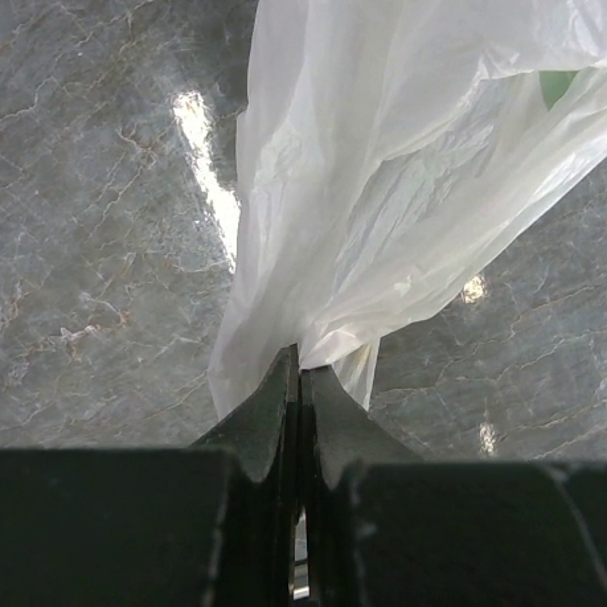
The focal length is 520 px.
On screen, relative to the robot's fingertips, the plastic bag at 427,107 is higher.
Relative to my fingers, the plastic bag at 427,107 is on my right.
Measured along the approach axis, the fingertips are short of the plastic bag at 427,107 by 0.05 m.
